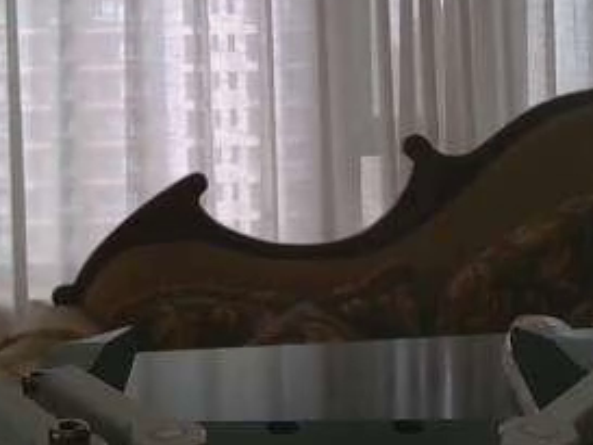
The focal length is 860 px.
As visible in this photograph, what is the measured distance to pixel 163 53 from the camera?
2552 millimetres

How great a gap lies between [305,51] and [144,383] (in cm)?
201.4

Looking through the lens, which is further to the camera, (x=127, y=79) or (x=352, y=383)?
(x=127, y=79)

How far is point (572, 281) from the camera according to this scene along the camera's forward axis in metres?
1.880

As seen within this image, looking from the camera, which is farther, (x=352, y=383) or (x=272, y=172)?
(x=272, y=172)

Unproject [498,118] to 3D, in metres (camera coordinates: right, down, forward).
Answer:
(0.639, -0.333, 2.704)

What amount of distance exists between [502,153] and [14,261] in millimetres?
1454

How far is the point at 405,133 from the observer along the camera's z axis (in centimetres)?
265.4

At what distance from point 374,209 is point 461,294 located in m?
0.835

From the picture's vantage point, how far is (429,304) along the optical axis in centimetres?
192.2

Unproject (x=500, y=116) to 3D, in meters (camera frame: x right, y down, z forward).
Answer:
(0.647, -0.341, 2.709)

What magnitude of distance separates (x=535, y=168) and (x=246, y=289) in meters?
0.766

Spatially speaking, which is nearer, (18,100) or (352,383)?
(352,383)

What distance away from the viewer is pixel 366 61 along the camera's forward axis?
2.640 m

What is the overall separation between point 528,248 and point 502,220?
0.151 meters

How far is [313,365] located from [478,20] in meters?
2.146

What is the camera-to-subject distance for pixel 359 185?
268.3 centimetres

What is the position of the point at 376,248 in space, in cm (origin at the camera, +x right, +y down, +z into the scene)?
(19.4, 6.0, 209.2)

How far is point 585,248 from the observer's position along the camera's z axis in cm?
189.4

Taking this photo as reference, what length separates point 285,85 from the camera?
2614mm

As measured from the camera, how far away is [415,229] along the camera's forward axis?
210.8cm
